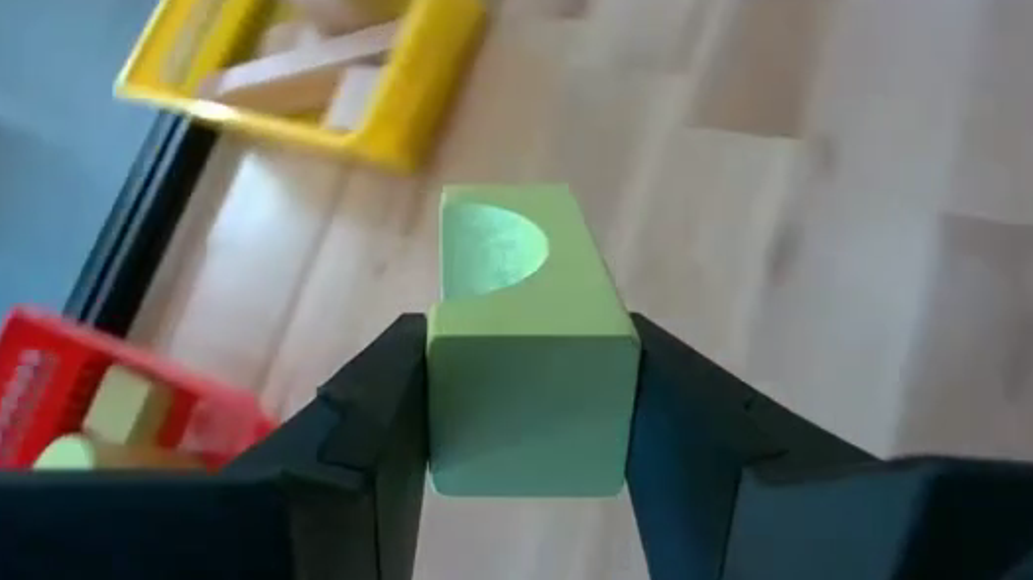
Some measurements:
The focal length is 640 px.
[request] If a marble started at the yellow bin located at (x=215, y=12) and rolled straight toward the left edge of the photo, would it cross the photo's centre line?
[reply] No
[request] Would the NumPy slice img[:, img.shape[1] // 2:] include the part of the yellow bin located at (x=215, y=12)?
[reply] No
